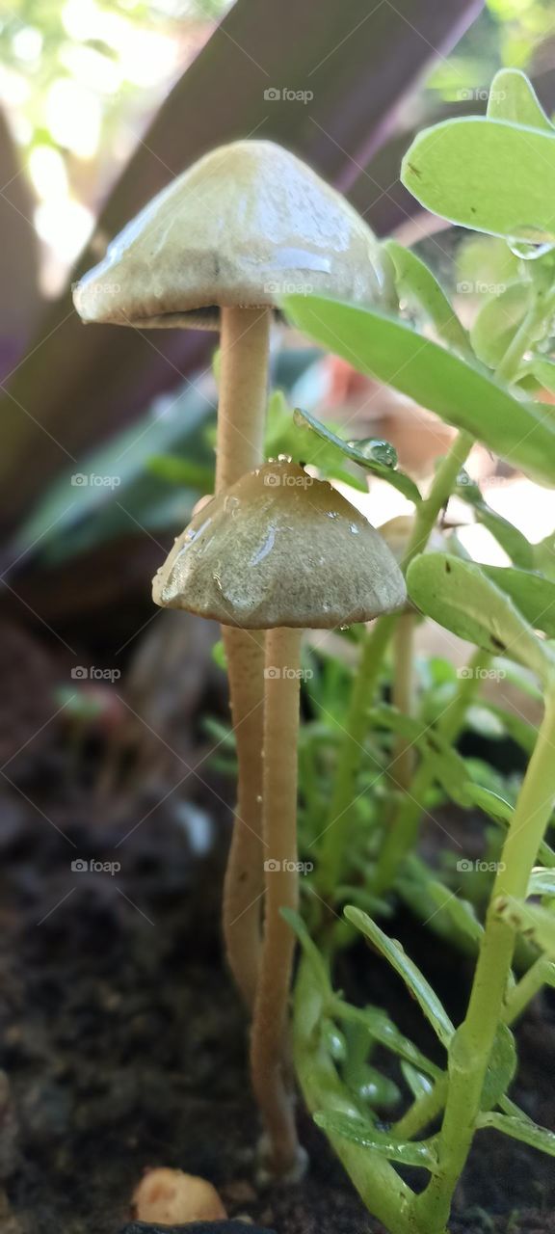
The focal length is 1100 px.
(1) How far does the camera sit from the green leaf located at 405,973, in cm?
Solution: About 7.5 cm
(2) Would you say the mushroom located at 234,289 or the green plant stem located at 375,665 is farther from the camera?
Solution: The green plant stem
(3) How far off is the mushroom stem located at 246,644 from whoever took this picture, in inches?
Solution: About 3.9 in
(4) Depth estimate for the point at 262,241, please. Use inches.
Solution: About 3.1 in
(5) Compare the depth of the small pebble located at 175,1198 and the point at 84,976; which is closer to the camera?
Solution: The small pebble located at 175,1198
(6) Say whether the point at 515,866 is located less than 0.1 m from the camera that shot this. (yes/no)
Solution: Yes
